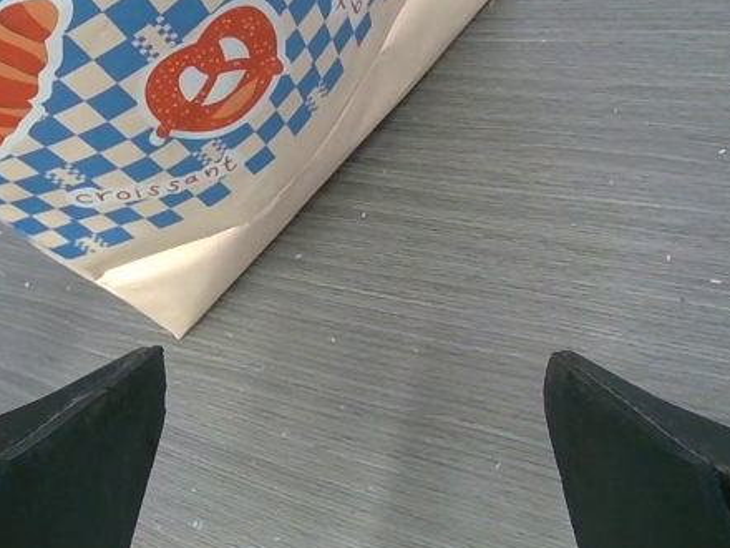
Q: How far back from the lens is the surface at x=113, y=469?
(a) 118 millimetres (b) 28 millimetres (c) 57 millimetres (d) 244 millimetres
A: (a) 118 millimetres
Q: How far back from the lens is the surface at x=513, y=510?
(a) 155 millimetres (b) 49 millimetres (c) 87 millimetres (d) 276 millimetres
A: (d) 276 millimetres
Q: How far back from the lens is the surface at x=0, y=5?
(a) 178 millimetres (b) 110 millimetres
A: (a) 178 millimetres
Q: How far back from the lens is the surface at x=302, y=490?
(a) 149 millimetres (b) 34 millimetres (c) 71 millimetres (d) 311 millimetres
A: (d) 311 millimetres
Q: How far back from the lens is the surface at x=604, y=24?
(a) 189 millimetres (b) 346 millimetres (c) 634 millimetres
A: (b) 346 millimetres
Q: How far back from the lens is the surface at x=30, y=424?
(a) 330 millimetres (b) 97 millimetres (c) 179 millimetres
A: (b) 97 millimetres
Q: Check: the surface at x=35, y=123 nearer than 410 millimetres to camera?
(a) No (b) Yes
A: (b) Yes
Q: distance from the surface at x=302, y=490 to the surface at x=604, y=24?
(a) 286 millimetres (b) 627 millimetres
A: (a) 286 millimetres
